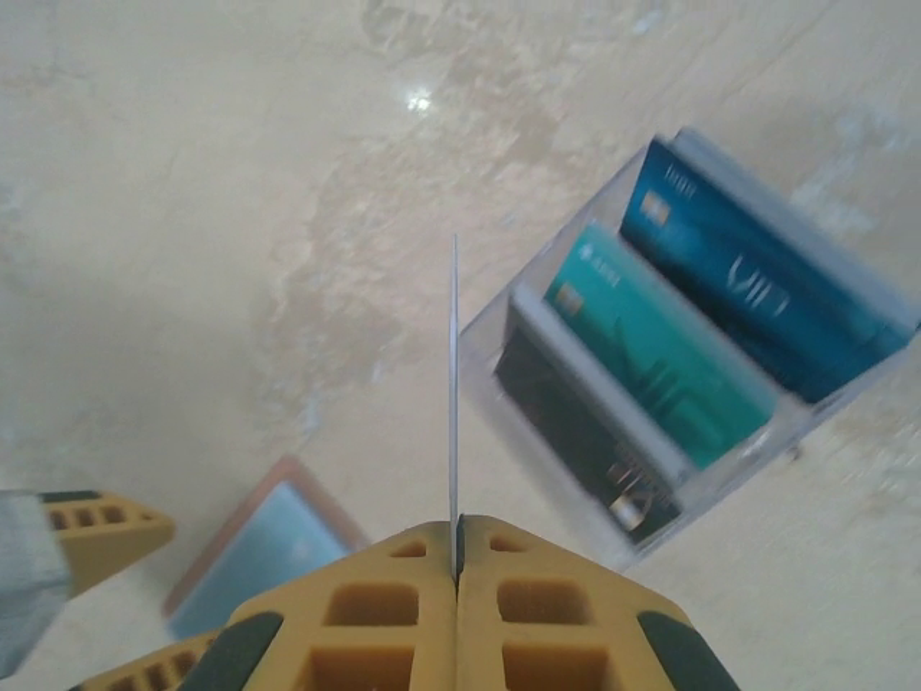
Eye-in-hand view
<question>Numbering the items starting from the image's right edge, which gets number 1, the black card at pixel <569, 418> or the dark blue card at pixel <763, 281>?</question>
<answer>The dark blue card</answer>
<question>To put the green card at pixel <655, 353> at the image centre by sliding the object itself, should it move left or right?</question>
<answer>Left</answer>
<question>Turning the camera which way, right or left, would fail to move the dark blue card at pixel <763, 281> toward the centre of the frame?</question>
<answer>Left</answer>
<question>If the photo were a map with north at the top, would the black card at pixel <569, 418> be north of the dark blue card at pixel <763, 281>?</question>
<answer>No</answer>
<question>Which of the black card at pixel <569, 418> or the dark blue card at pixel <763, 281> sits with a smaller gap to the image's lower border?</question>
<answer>The black card</answer>
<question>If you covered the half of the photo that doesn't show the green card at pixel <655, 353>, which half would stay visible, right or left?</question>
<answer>Right</answer>
